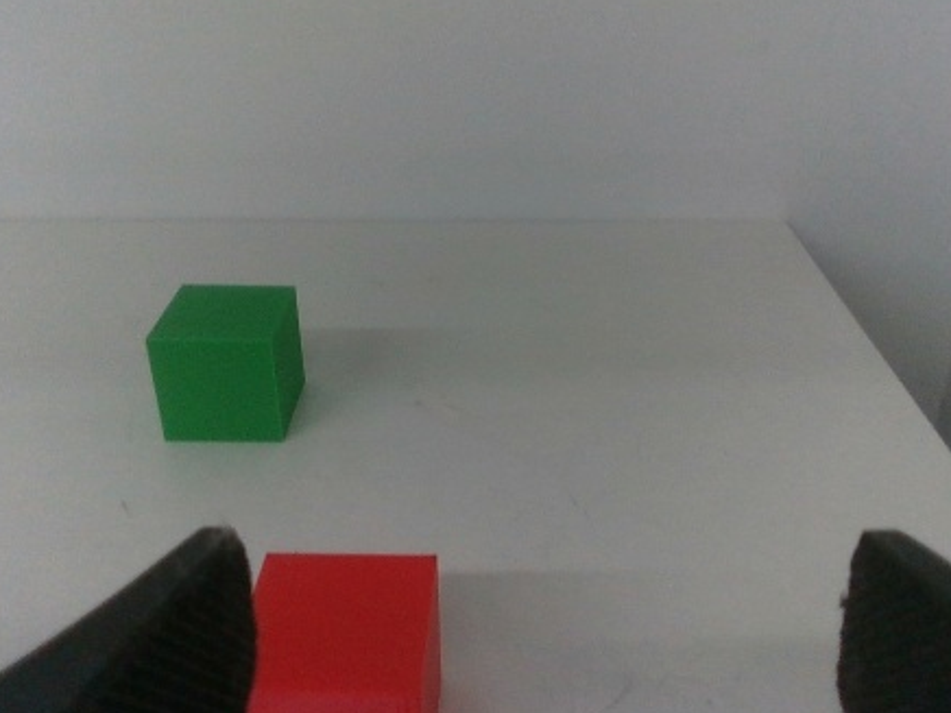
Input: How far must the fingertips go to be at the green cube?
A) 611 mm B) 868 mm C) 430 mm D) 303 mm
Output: D
